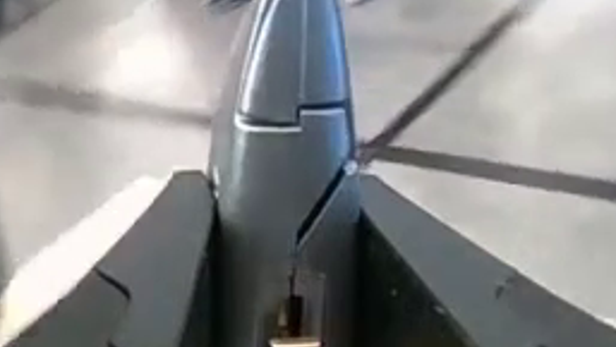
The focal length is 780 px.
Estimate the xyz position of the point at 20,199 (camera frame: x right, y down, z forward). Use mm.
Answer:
(-998, 94, 2621)

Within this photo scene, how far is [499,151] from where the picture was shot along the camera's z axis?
2.152 m

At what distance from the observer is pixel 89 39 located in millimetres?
3798

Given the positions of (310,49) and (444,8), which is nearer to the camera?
(310,49)

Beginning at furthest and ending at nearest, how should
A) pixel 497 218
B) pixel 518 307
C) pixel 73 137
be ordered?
pixel 73 137
pixel 497 218
pixel 518 307

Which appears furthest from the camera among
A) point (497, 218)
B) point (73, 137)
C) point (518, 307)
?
point (73, 137)

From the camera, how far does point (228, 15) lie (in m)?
3.500

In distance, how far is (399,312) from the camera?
0.266 feet

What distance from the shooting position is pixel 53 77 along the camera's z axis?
352.4cm

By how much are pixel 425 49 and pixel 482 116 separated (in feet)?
1.766

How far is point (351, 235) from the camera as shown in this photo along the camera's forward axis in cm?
9.1

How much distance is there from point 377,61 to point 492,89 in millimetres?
529

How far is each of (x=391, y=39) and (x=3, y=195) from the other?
1.524m

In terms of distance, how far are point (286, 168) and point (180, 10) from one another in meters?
3.815

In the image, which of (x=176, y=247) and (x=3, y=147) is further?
(x=3, y=147)

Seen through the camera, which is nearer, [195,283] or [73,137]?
[195,283]

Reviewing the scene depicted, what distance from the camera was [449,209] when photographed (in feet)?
6.604

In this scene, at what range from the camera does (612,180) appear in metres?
1.917

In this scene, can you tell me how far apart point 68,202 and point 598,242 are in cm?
159.4

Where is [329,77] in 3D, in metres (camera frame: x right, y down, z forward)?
(0.002, -0.011, 0.087)

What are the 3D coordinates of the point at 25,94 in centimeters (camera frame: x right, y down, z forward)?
(-130.9, -36.1, 345.2)

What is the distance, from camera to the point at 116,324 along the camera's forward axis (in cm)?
6.5

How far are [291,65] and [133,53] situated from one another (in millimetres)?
3494
